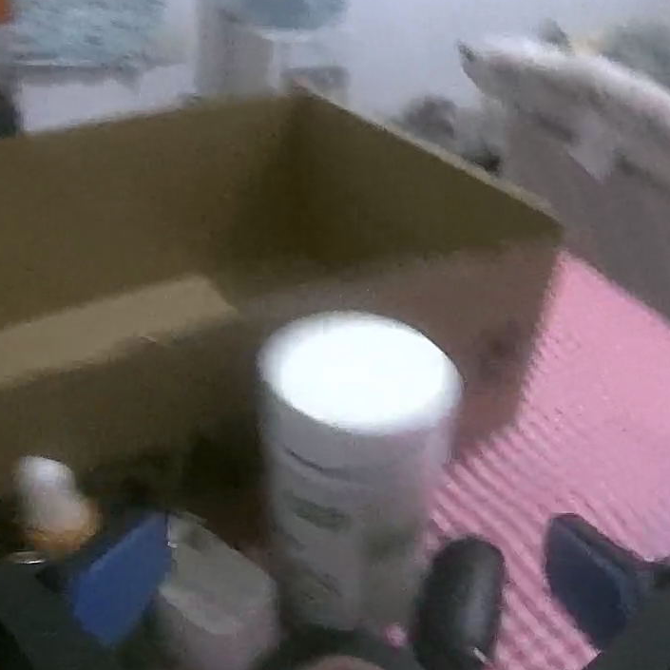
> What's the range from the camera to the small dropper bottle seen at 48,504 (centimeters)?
16.7 cm
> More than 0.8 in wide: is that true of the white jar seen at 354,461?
yep
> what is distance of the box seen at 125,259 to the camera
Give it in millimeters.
393 mm
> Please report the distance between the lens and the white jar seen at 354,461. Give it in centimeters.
17.4 cm
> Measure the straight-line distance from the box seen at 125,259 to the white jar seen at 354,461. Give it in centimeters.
26.9 cm
